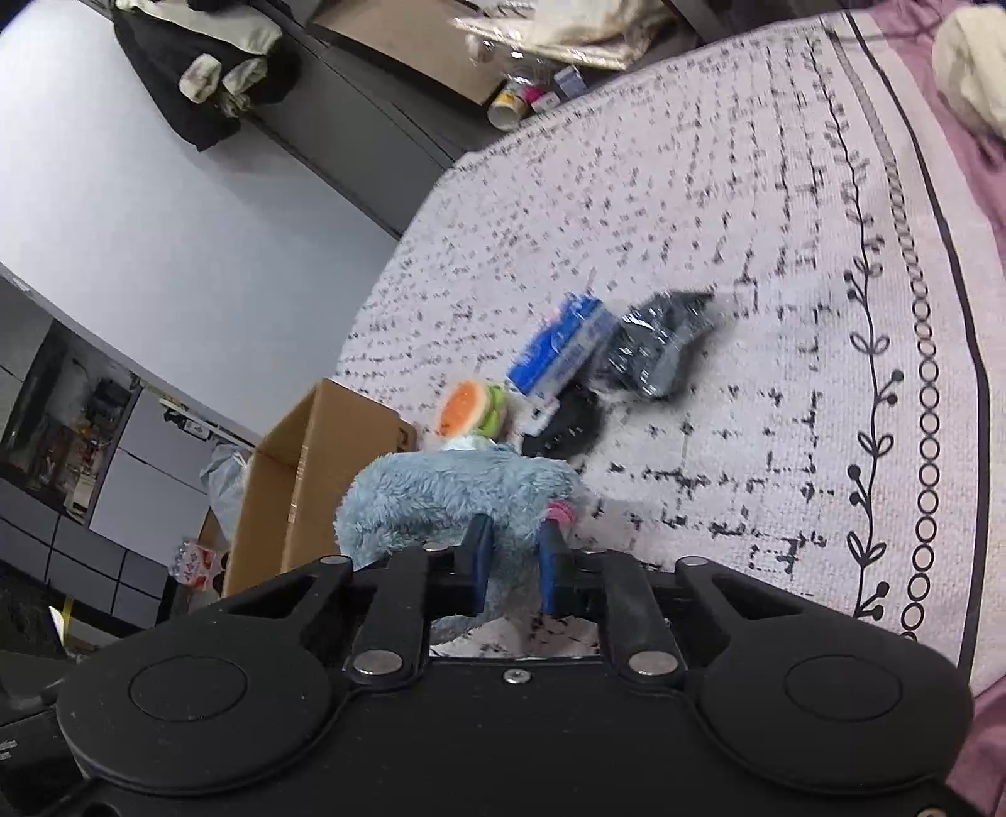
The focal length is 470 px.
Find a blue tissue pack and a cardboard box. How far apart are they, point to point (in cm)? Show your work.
Blue tissue pack: pixel (564, 344), depth ≈ 26.5 cm
Cardboard box: pixel (305, 464), depth ≈ 29.1 cm
Offset across the image ≈ 18.2 cm
Depth offset = 29.1 - 26.5 = 2.6 cm
Distance = √(offset across the image² + depth offset²) = √(18.2² + 2.6²) = 18.4 cm
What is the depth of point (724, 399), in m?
0.20
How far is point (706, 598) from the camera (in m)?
0.07
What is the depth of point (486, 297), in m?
0.41
